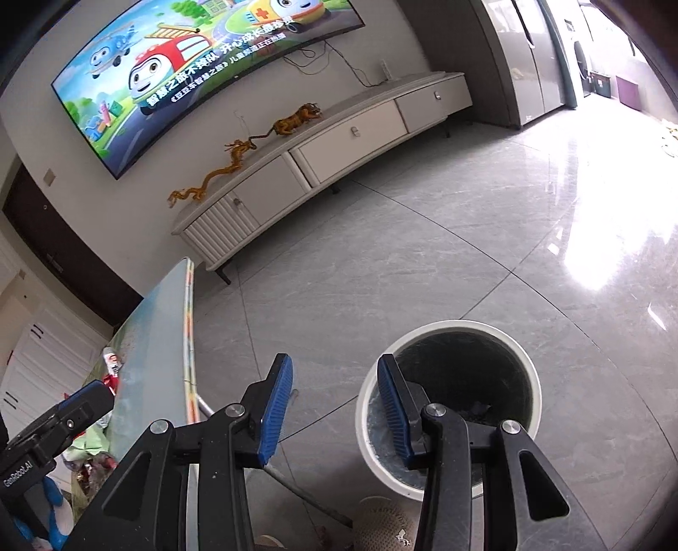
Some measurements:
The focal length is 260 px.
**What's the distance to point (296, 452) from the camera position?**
585 mm

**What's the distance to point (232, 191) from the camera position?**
1019 mm

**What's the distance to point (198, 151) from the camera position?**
1041 mm

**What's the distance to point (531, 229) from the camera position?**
674 mm

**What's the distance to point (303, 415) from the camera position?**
650 mm

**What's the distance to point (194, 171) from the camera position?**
1084 mm

